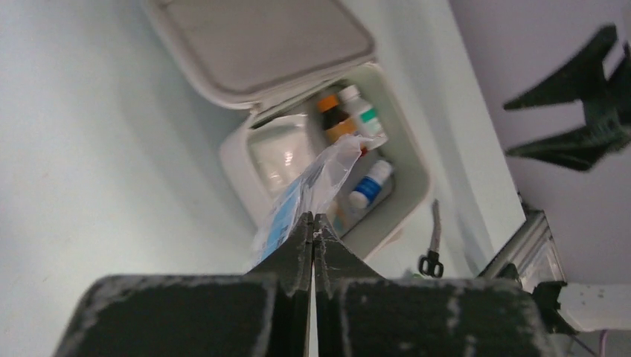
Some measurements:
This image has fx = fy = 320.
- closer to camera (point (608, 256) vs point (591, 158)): point (591, 158)
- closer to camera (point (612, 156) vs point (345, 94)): point (345, 94)
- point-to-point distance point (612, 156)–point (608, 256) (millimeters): 263
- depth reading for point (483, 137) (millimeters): 733
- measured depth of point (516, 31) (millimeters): 702
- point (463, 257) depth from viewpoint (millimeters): 649
